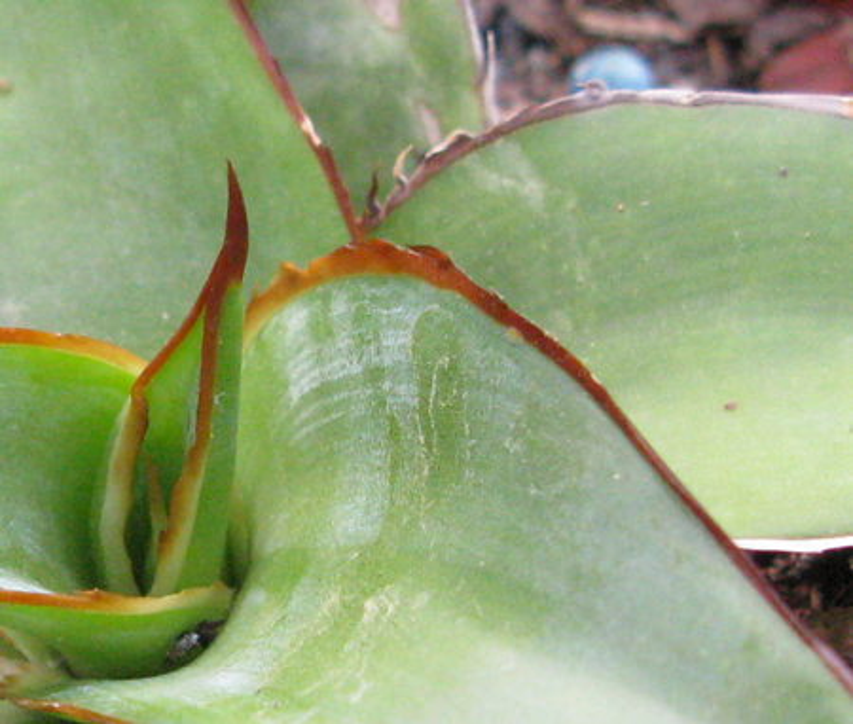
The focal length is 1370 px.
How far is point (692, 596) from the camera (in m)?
0.15
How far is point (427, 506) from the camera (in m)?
0.17
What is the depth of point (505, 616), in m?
0.16
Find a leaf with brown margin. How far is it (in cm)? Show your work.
Pixel: (181, 440)
Endpoints: (135, 592), (230, 167)
Size in pixels = √((230 − 135)² + (592 − 167)²) = 435 px
Real size ≈ 5.5 cm
Distance from the camera = focal length × real size ÷ size in pixels = 1370 × 5.5 ÷ 435 = 17.3 cm
